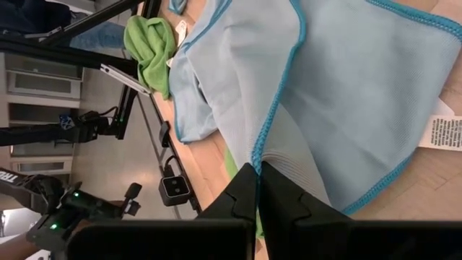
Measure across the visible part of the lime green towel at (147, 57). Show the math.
True size ~ 16.3 cm
Endpoints: (145, 86), (152, 18)
Size in the image = sqrt((152 - 145)**2 + (86 - 18)**2) = 68 px
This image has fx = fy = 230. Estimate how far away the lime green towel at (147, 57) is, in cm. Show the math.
Distance from the camera = focal length * true size / size in the image = 230 * 16.3 / 68 = 55.1 cm
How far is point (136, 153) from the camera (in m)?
3.243
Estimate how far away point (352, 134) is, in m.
0.202
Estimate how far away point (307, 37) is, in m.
0.241
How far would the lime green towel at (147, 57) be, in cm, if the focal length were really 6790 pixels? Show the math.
Distance from the camera = focal length * true size / size in the image = 6790 * 16.3 / 68 = 1627.6 cm
